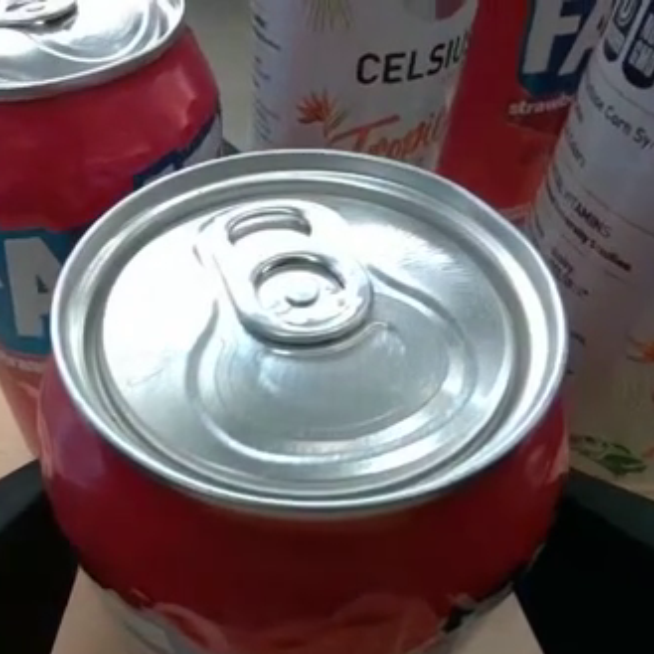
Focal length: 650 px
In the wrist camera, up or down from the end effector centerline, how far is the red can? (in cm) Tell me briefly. Target offset 2.7cm up.
